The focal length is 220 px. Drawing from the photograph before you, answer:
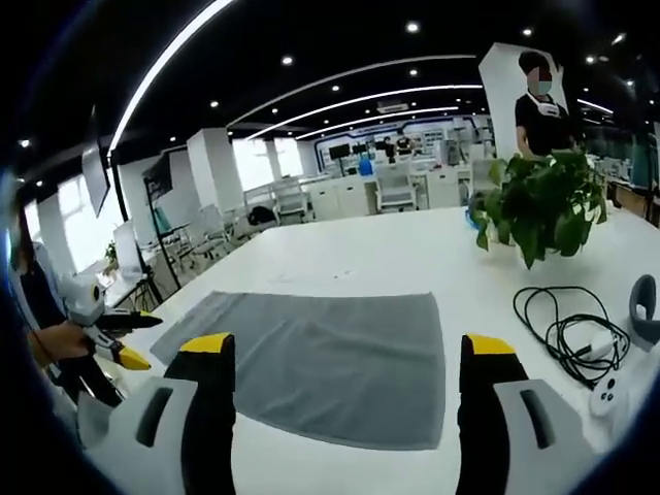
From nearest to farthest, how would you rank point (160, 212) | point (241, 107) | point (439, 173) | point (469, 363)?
point (469, 363)
point (160, 212)
point (439, 173)
point (241, 107)

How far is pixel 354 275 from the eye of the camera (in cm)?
60.3

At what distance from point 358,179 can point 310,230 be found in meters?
2.010

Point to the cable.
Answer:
[557,325]

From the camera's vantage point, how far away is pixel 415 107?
5261 mm

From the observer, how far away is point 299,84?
3392mm

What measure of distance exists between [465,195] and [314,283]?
8.221ft

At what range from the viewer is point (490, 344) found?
82 millimetres

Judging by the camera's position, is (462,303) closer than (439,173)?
Yes

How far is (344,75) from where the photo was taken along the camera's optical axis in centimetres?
330.9

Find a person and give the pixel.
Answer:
(538, 103)

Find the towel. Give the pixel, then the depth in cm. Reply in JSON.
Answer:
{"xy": [325, 356], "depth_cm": 35.4}

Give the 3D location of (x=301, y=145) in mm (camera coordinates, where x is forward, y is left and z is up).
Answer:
(6051, 1186, 2819)

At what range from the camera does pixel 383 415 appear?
22.3 centimetres

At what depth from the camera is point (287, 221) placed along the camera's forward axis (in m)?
3.117

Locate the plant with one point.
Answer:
(536, 206)

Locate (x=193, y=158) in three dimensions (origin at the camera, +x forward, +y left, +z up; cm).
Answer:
(371.0, 322.2, 177.9)

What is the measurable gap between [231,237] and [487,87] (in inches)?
211.07

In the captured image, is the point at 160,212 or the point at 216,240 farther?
the point at 216,240

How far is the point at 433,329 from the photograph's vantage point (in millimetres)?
353

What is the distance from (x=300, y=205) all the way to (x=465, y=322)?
2.934 m
